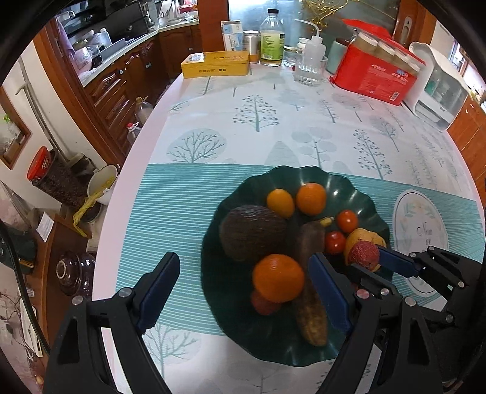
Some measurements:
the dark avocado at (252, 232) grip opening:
6.4 cm
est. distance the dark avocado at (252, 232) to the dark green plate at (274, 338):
11.8 cm
